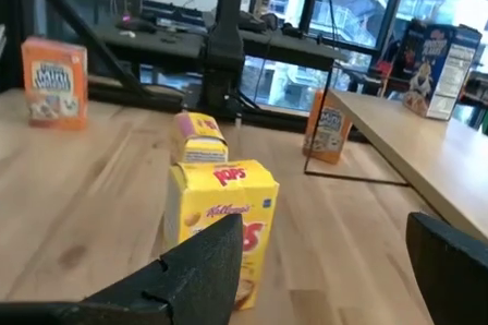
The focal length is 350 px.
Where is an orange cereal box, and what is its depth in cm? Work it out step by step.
Position in the image: (55, 60)
Endpoints: (54, 42), (56, 127)
Size in pixels = √((56 − 54)² + (127 − 42)²) = 85 px
True size ≈ 12.5 cm
Depth = focal length × true size ÷ size in pixels = 350 × 12.5 ÷ 85 = 51.5 cm
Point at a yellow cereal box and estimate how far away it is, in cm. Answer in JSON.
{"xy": [215, 189], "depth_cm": 24.0}
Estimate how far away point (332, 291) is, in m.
0.351
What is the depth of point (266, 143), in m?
0.682
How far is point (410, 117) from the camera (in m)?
0.470
